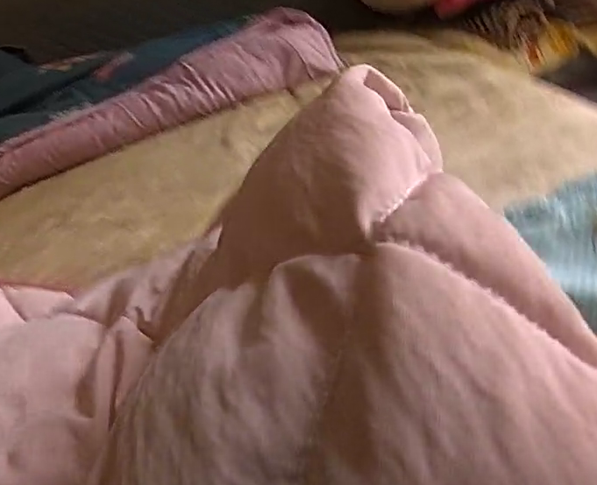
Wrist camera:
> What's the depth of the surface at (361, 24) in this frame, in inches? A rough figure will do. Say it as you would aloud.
Sixty-seven inches
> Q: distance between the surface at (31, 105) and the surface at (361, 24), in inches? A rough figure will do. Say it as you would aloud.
Forty-three inches
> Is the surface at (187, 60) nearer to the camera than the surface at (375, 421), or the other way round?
The surface at (375, 421)
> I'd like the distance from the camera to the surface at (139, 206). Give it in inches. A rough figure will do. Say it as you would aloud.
Twenty-six inches
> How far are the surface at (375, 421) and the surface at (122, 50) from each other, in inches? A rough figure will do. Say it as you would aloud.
Fifty-one inches
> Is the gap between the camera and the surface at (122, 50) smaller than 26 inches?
No
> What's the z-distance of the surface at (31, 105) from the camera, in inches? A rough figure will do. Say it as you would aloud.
Forty-four inches
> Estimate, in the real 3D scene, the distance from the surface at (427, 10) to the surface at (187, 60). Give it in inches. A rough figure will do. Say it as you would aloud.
Twenty-eight inches
